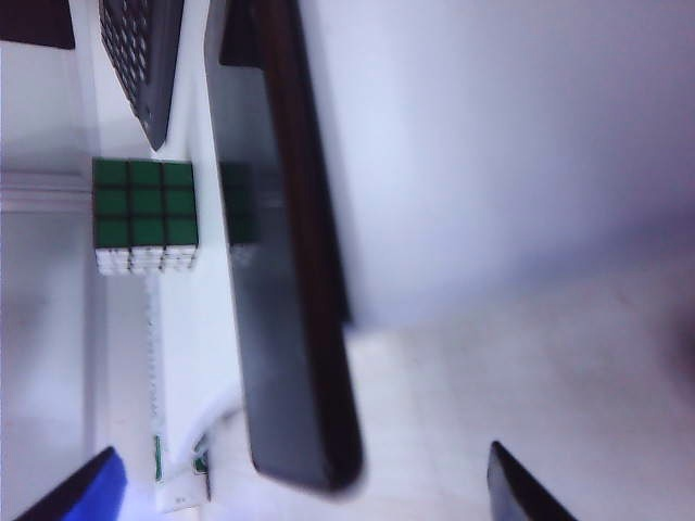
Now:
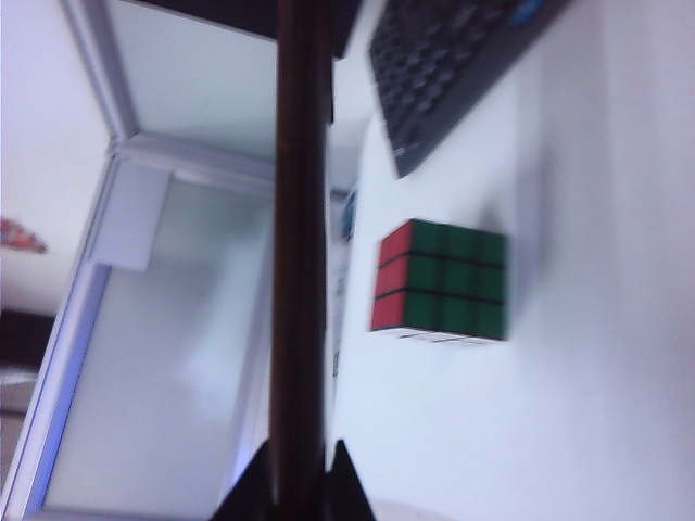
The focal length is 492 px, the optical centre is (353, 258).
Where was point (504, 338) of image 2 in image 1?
[200, 243]
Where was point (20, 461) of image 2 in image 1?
out of view
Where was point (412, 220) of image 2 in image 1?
[97, 161]
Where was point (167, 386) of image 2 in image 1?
[8, 423]
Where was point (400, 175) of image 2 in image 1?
[154, 147]
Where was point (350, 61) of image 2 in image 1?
[107, 59]
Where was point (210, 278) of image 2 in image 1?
[33, 305]
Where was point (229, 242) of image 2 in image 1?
[48, 265]
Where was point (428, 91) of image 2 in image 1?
[139, 62]
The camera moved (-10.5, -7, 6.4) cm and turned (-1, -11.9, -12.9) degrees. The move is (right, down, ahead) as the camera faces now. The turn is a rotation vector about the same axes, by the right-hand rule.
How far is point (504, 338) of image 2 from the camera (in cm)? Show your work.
In image 1: (200, 243)
Lens distortion: small
With the camera's turn undone = (200, 243) rotated by (1, 11.9, 12.9) degrees = (314, 214)
Shift in x = 314 - 504 = -190 px
Pixels from centre = 314 - 353 = -39 px
Depth = (focal length * move right - pixels from centre * move ahead) / shift = (492 * (-10.5) - (-39) * 6.4) / (-190) = (-5166 - (-249.6)) / (-190) = -4916.4 / (-190) = 25.9 cm
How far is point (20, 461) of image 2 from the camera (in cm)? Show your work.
In image 1: out of view, so can't triangulate
Estimated depth: about 66.6 cm
